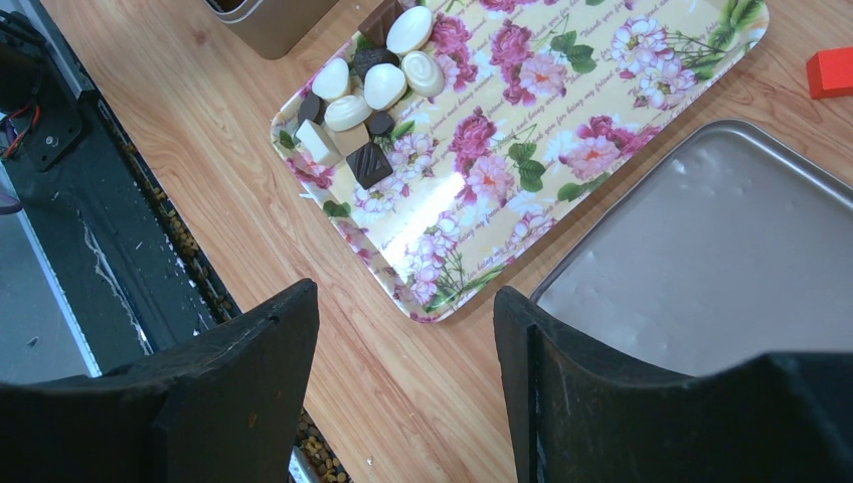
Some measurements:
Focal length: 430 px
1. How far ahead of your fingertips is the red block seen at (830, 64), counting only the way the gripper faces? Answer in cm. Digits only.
15.6
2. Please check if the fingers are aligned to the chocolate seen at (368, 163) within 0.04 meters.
nope
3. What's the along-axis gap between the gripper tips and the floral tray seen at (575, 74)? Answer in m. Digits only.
0.195
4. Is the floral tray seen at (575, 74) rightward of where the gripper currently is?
yep
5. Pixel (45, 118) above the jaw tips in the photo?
yep
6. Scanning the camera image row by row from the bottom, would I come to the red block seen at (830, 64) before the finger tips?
nope
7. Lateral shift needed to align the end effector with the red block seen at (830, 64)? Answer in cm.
right 24.2
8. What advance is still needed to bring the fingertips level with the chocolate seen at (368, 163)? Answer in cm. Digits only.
16.1
